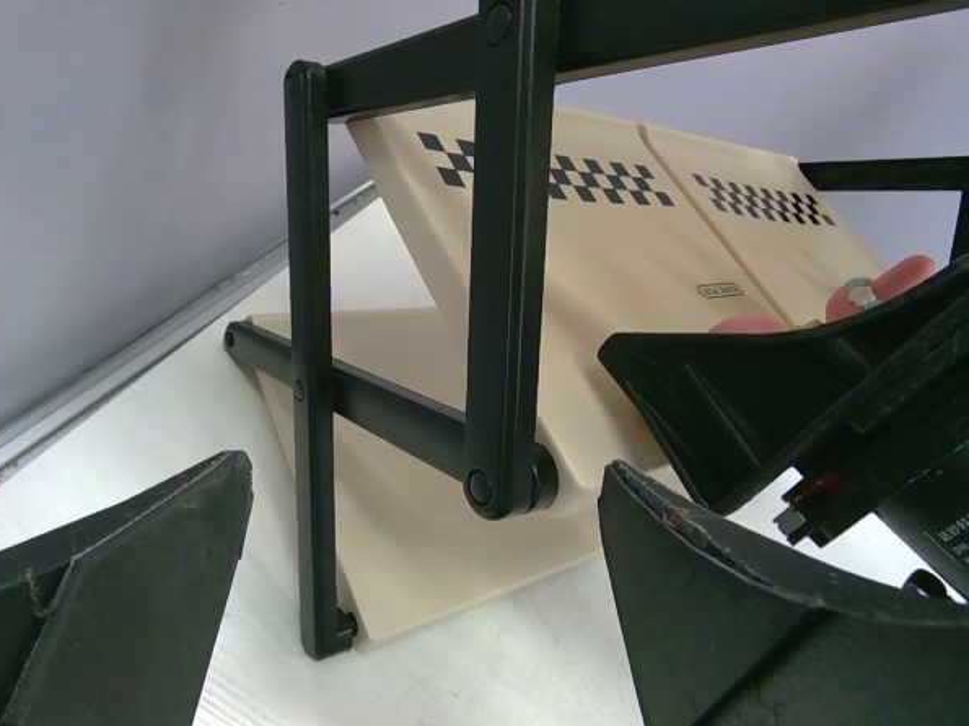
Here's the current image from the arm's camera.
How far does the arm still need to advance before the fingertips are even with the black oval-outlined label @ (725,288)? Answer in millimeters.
206
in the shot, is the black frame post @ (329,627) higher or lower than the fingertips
lower
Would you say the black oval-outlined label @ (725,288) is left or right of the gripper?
right
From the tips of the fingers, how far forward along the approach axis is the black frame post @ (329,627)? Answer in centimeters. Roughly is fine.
5
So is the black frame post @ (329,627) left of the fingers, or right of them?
left
